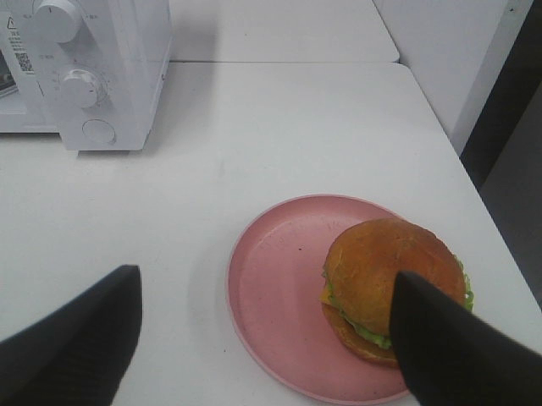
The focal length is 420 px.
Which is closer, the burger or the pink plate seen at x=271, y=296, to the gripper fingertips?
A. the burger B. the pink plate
A
